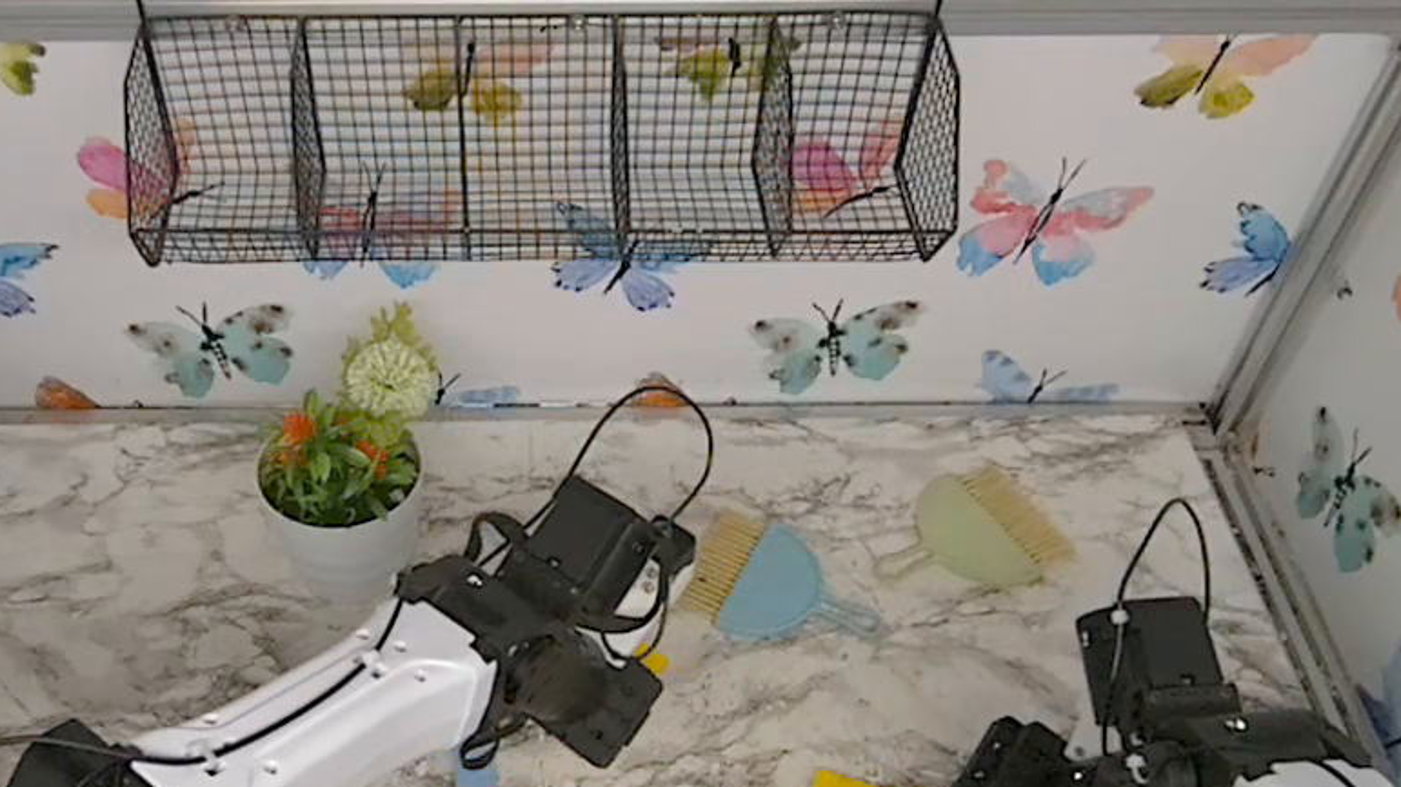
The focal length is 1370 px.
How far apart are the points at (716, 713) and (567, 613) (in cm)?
37.2
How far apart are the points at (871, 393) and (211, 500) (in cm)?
60.6
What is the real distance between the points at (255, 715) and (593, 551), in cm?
22.0
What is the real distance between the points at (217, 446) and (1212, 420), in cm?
90.7
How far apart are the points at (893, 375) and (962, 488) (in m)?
0.137
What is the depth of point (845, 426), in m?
1.235
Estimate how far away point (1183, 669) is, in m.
0.700
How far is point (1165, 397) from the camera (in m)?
1.265
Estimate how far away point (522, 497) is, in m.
1.182
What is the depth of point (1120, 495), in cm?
118.2
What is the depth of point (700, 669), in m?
1.064
